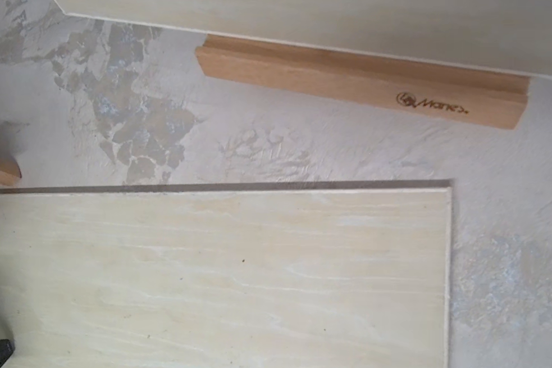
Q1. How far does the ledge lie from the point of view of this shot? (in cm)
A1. 21.2cm

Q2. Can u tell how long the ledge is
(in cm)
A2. 19.0cm

